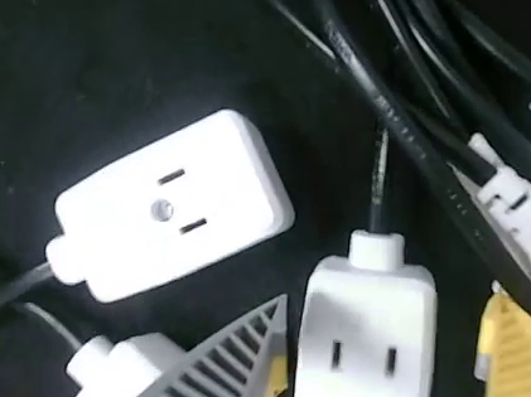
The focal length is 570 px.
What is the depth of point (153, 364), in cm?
13.5
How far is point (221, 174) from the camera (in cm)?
12.6
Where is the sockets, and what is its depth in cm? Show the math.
Location: (358, 383)
Endpoints: (296, 355), (431, 365)
Size in the image = sqrt((431 - 296)^2 + (365 - 355)^2) = 135 px
Real size ≈ 3.0 cm
Distance = focal length * real size / size in the image = 570 * 3.0 / 135 = 12.7 cm
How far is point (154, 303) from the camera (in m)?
0.152
